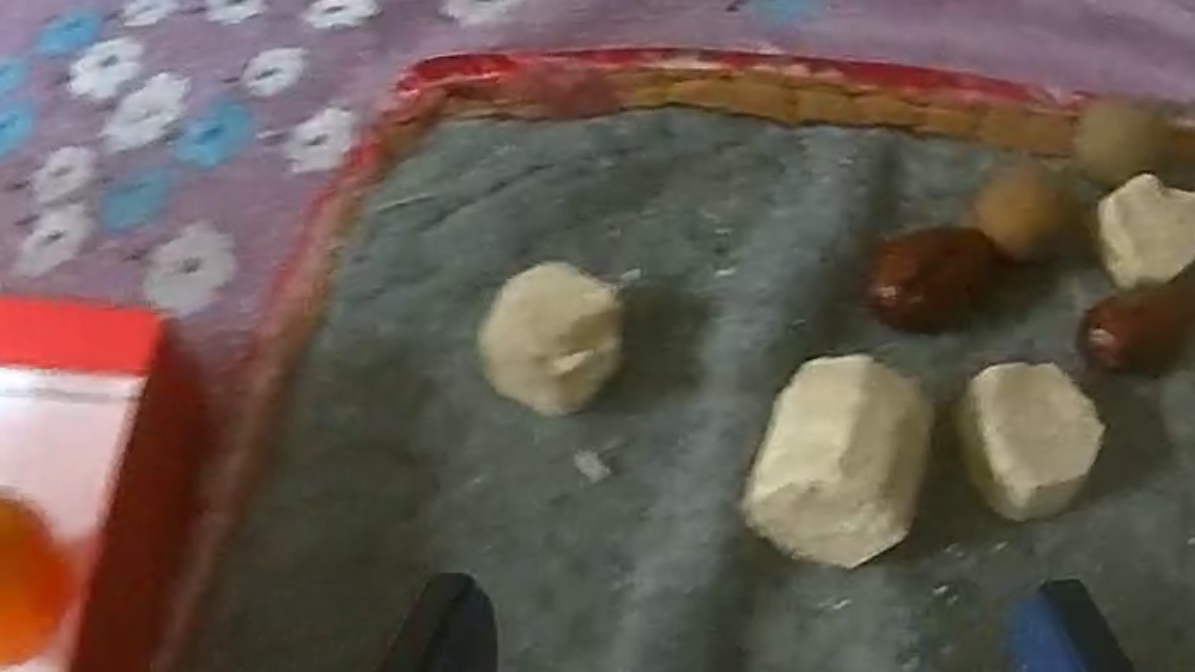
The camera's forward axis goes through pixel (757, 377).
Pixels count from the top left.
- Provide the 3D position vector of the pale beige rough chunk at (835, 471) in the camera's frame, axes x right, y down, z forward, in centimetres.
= (1.4, 2.0, 17.1)
